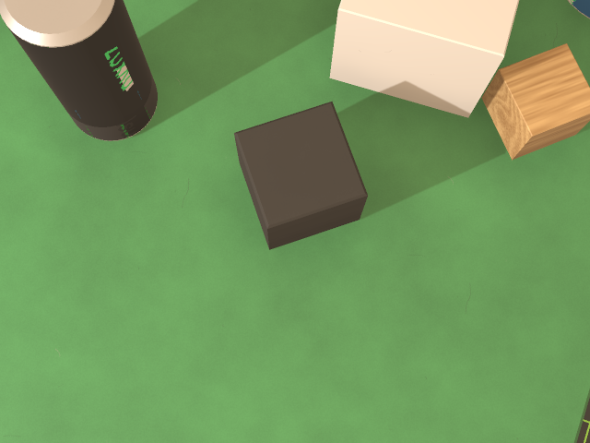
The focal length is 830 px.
Tell me how far into the scene the block located at <300, 174> sits, measured from the camera.
=> 433 millimetres
Straight-line distance, the block located at <300, 174> to the can located at <88, 62>?
=> 120 millimetres
I'd like to know which is nearer the camera: the point at <539, 143> or the can located at <88, 62>.
=> the can located at <88, 62>
The point at <71, 3> and the point at <540, 46>: distance?
=> 288 millimetres
So how far is the point at <92, 126> from the point at <518, 423>?
=> 288 millimetres
the depth at the point at <540, 46>?
=> 511 millimetres
The point at <92, 126> vs the point at <71, 3>: how much deeper into the scene is the first?
=> 100 millimetres
please estimate depth for the point at <518, 423>
=> 458 millimetres
